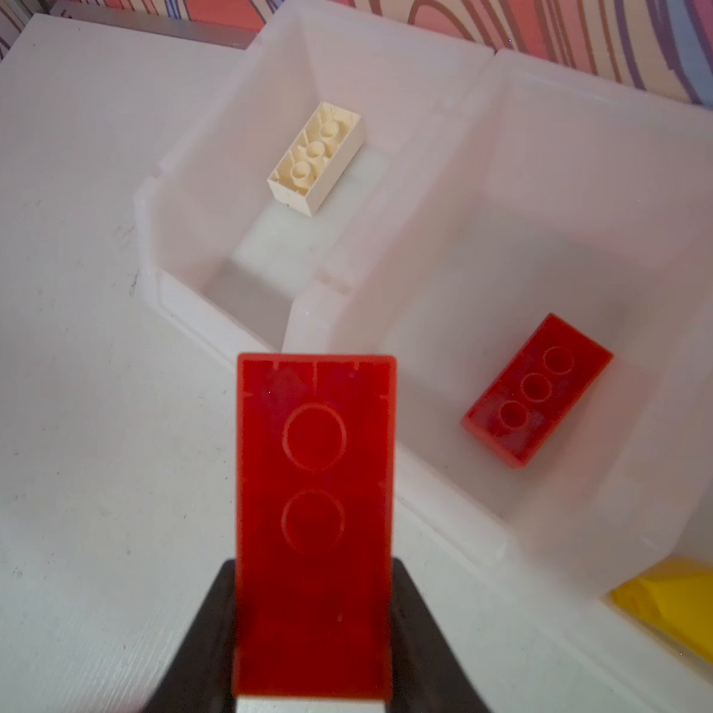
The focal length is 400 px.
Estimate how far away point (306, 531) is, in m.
0.084
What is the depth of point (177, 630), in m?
0.222
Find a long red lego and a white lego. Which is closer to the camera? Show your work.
Long red lego: pixel (314, 512), depth ≈ 8.4 cm
White lego: pixel (317, 161), depth ≈ 26.1 cm
Depths: 8.4 < 26.1
Closer to the camera: long red lego
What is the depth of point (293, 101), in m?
0.261
